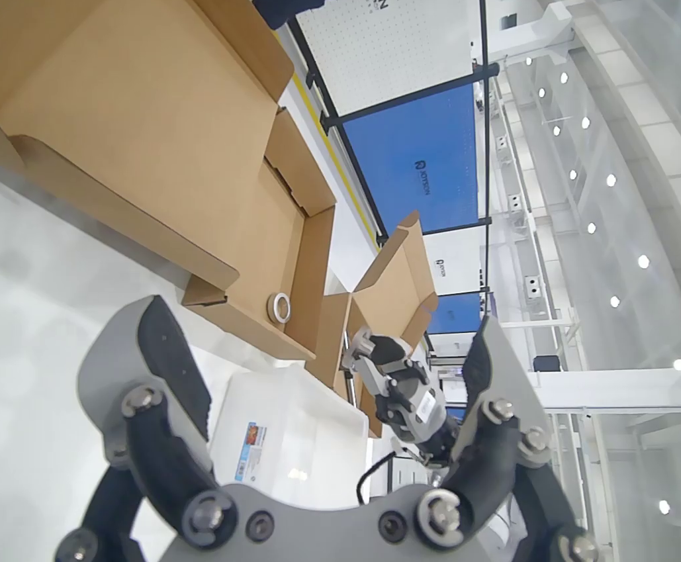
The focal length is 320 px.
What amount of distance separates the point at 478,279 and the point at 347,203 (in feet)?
6.760

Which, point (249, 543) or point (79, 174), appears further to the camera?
point (79, 174)

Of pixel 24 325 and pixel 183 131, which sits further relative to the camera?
pixel 183 131

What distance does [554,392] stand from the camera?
16.620ft

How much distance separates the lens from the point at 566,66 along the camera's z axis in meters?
4.947

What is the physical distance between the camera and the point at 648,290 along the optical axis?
422.0 centimetres

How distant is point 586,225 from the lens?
5246 millimetres

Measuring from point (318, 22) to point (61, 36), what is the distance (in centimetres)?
216.1

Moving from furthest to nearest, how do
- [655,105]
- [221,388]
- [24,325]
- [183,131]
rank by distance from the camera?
1. [655,105]
2. [221,388]
3. [183,131]
4. [24,325]

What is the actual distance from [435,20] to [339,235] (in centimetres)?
144.0

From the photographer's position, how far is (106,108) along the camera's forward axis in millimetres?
251

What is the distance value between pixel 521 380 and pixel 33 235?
325mm

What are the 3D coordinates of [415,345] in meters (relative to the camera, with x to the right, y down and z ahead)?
(0.206, 0.177, 0.873)

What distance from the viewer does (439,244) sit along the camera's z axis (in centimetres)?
359.0

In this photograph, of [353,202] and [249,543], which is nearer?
[249,543]

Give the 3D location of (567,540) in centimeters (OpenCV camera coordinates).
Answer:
(4.8, 5.4, 6.0)

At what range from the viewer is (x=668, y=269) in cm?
381.5

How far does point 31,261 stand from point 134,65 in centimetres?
19.5

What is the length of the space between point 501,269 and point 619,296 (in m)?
1.769

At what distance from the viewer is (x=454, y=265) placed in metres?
3.810

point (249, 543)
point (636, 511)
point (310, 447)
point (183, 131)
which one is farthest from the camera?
point (636, 511)

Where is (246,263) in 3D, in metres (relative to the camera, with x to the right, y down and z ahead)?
(-0.139, -0.026, 0.465)

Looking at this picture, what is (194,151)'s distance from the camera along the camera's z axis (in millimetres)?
323
